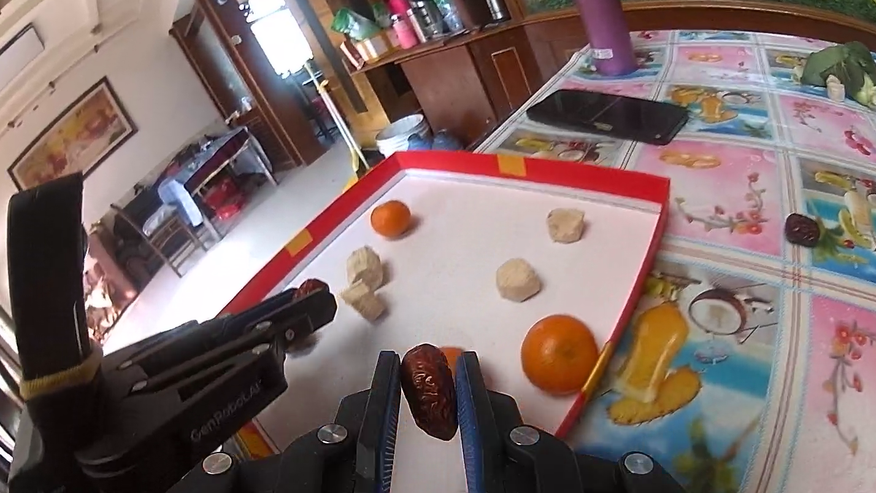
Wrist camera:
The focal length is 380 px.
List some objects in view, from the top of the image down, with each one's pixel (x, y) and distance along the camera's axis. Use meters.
pink bottle: [403, 28], 1.544 m
black smartphone: [647, 121], 0.282 m
orange fruit: [391, 219], 0.282 m
beige cube: [564, 225], 0.219 m
wooden chair: [170, 225], 2.879 m
beige cube: [364, 265], 0.245 m
beige cube: [516, 280], 0.200 m
orange fruit: [559, 353], 0.143 m

